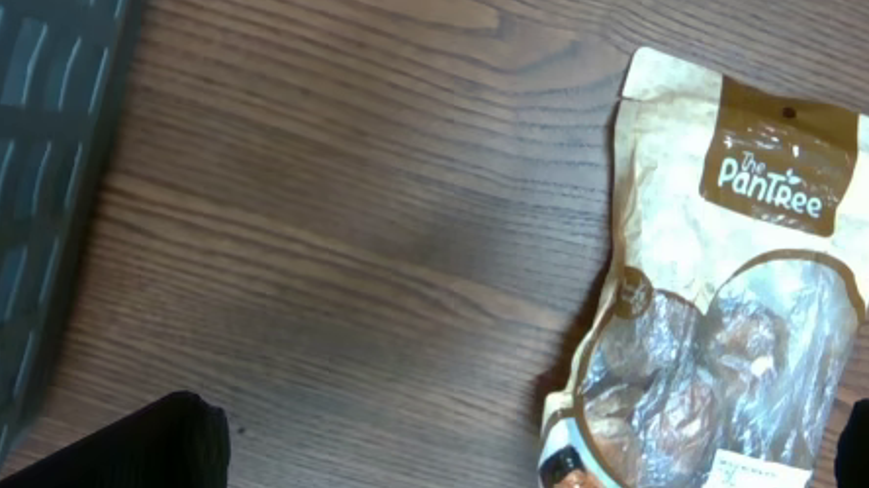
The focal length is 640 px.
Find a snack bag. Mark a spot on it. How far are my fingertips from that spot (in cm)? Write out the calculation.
Where the fingertips would meet: at (512, 432), depth ≈ 9.5 cm
Snack bag: at (772, 185), depth ≈ 29.1 cm
Ahead = object depth - fingertip depth = 29.1 - 9.5 = 19.6 cm
Right of the fingertips ≈ 11.7 cm
Down from the fingertips ≈ -4.4 cm
Total distance = √(ahead² + right² + down²) = √(19.6² + 11.7² + (-4.4)²) = 23.2 cm
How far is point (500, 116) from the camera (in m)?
0.295
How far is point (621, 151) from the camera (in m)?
0.292
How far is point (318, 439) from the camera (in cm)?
29.4
